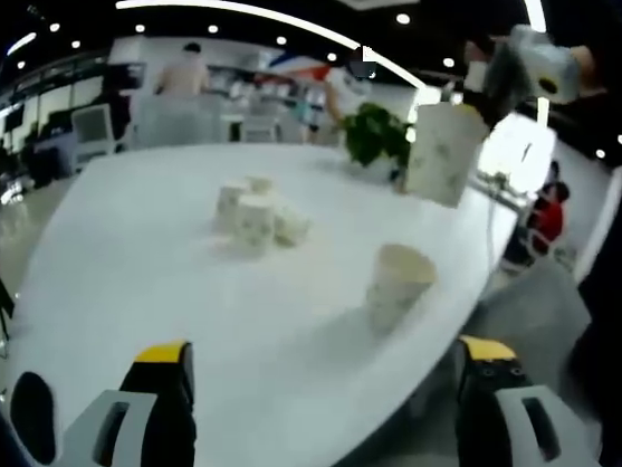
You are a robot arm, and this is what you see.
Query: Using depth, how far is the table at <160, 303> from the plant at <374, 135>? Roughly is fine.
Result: 0.80 meters
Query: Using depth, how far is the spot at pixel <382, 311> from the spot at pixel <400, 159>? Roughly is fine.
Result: 0.74 meters
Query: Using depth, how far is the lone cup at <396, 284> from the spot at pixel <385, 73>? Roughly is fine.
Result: 6.46 meters
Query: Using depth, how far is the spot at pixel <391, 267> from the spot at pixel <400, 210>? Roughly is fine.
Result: 0.49 meters
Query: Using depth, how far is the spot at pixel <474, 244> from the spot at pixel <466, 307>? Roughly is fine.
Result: 0.35 meters
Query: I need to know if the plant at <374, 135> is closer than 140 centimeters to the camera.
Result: yes
